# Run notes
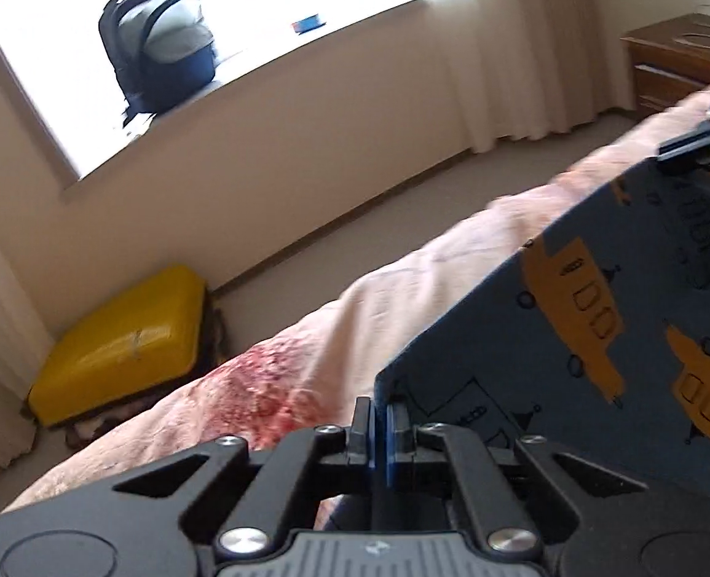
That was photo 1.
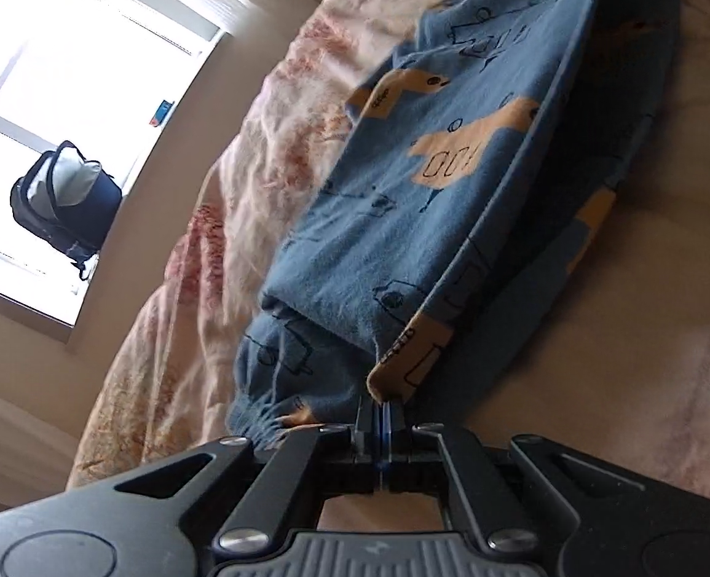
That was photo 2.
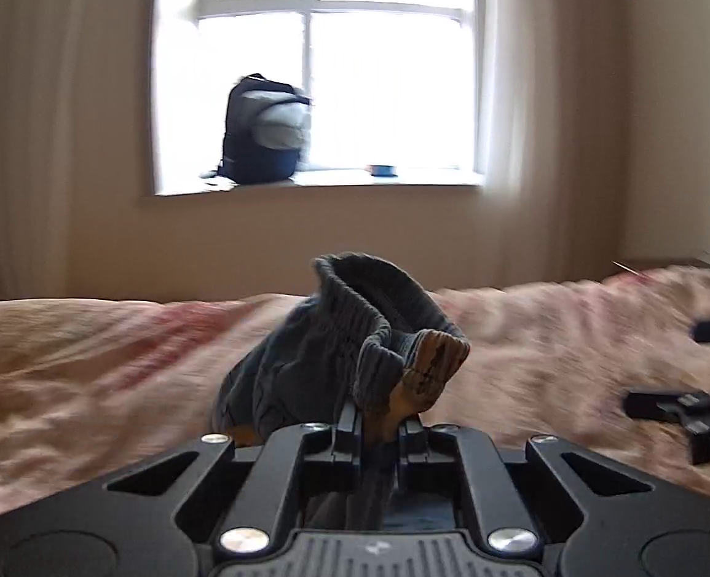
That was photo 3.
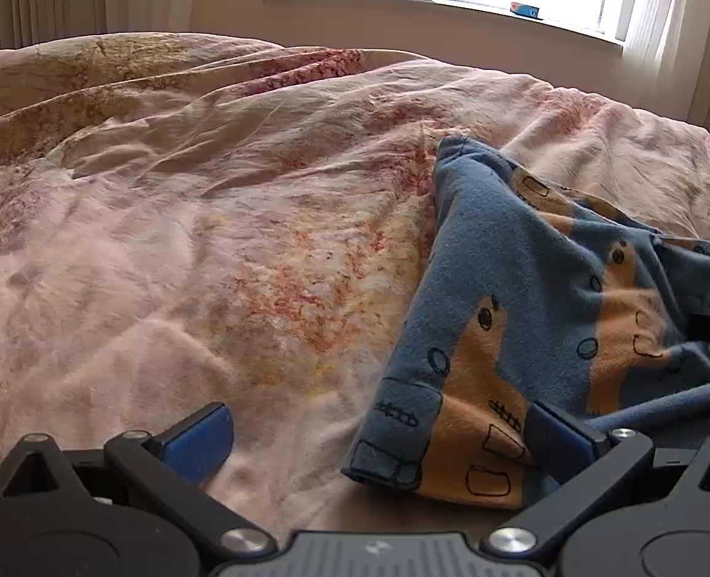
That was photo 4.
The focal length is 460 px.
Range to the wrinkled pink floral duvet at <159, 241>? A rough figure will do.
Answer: about 23 centimetres
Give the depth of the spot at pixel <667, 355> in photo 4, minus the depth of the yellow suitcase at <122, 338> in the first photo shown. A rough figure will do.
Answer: -99 centimetres
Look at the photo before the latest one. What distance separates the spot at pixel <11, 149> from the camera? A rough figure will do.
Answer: about 131 centimetres
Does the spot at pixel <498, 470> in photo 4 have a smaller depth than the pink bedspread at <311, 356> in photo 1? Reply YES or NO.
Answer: YES
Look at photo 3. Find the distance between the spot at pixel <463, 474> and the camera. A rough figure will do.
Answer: about 8 centimetres
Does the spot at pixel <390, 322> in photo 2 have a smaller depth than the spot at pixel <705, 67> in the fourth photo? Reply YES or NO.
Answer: YES
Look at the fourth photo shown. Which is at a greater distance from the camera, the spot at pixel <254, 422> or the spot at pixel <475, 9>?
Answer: the spot at pixel <475, 9>
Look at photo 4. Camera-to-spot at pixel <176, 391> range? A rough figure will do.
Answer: about 15 centimetres
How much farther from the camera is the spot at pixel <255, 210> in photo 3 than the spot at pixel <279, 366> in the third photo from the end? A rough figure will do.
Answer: 143 centimetres
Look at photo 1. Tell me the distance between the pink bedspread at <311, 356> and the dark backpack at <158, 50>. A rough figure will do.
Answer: about 130 centimetres
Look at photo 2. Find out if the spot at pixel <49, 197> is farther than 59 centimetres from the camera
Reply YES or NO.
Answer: YES
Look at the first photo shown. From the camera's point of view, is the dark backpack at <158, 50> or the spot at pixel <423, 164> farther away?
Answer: the spot at pixel <423, 164>
